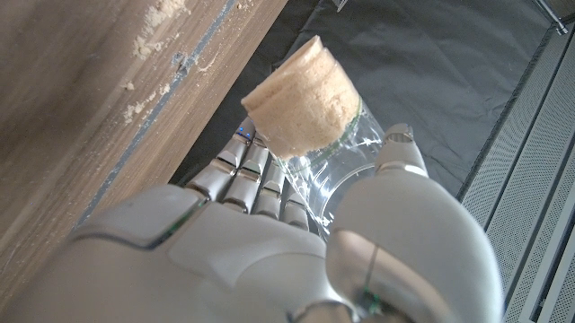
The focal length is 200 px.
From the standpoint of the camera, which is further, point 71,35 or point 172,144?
point 172,144

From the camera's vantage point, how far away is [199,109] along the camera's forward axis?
407 millimetres

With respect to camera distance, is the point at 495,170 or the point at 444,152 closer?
the point at 444,152

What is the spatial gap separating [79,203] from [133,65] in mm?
160

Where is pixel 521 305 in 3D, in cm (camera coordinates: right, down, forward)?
(117.0, 64.3, 101.5)

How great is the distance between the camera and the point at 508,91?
76.2 cm

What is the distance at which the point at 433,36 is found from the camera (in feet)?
2.198

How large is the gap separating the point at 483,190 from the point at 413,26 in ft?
2.799

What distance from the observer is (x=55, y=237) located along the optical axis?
0.217 meters

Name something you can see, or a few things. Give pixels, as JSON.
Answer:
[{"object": "sugar", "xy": [305, 100]}]

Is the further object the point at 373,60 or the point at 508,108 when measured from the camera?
the point at 508,108

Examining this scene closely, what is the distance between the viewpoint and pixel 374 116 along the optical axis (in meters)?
0.632

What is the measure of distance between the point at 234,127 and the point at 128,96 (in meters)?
0.352

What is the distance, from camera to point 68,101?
0.464 ft

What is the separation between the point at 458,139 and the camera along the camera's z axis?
0.717 m

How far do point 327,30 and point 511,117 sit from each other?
80.3 cm

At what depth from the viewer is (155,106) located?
250mm

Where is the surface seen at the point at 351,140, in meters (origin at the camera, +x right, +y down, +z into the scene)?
(0.030, -0.013, 0.100)
